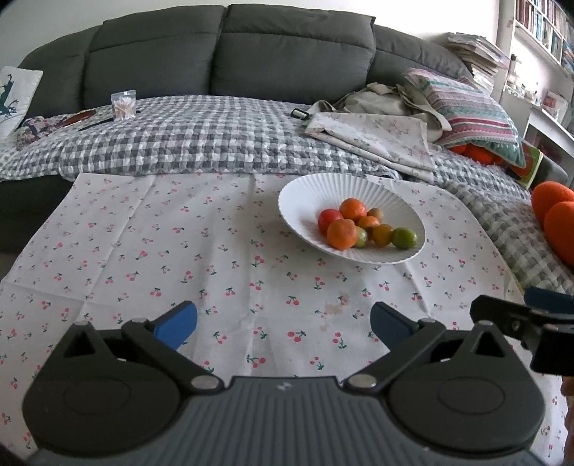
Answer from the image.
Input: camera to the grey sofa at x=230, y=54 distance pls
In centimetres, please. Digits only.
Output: 80.0
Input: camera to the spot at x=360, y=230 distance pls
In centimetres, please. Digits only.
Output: 33.6
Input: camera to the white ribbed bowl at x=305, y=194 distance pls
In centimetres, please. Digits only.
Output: 40.6
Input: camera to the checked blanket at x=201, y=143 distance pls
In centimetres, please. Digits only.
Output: 47.8
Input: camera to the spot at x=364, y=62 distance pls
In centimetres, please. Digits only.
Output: 81.9
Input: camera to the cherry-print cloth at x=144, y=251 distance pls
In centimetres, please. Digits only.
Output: 31.8
